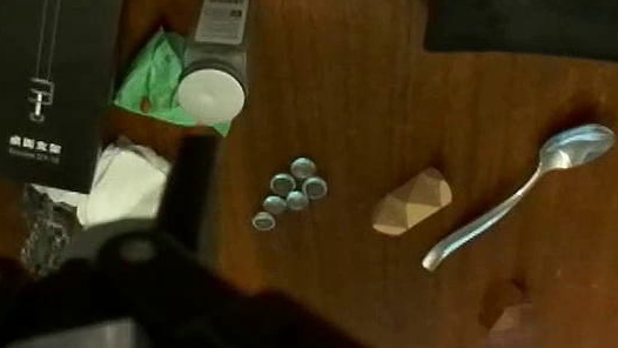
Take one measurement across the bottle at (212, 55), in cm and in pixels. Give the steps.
Actual size ≈ 3.9 cm
Edges: (186, 49), (246, 64)
Size in the image = √((246 - 186)² + (64 - 49)²) = 62 px
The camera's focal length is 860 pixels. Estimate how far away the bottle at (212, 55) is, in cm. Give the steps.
Distance = focal length · actual size / size in the image = 860 · 3.9 / 62 = 54.1 cm
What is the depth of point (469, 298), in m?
0.786
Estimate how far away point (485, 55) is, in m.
0.632
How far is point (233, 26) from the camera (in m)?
0.562
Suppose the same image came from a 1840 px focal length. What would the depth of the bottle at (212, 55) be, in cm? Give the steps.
Distance = focal length · actual size / size in the image = 1840 · 3.9 / 62 = 115.7 cm
